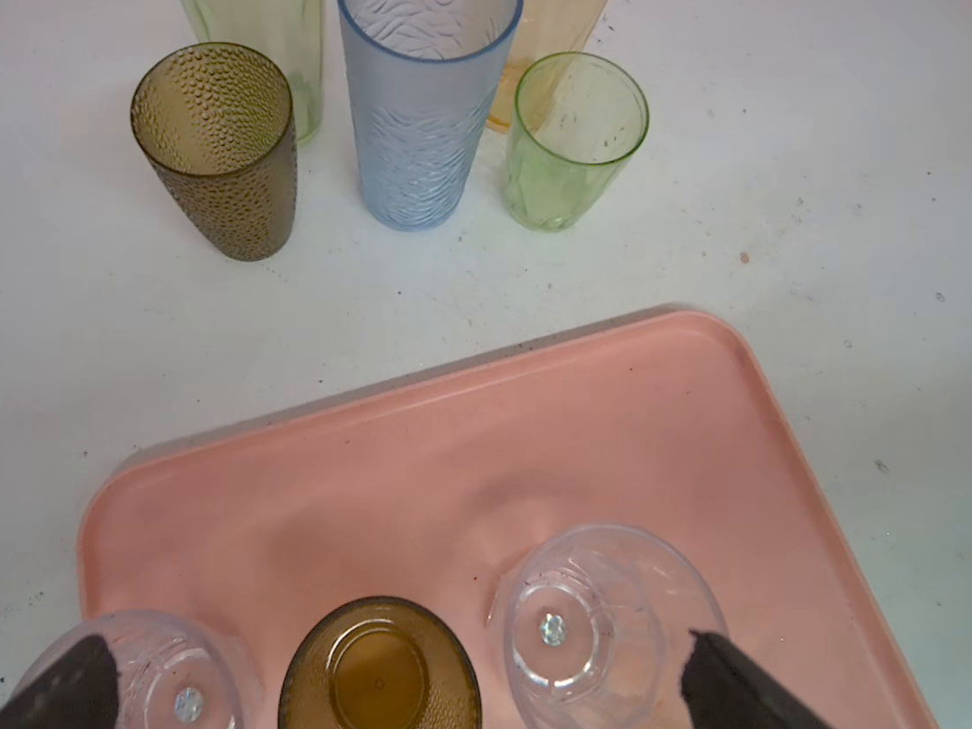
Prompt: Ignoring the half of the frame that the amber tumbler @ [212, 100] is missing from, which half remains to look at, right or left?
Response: Left.

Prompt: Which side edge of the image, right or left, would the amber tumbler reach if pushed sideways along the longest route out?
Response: Right.

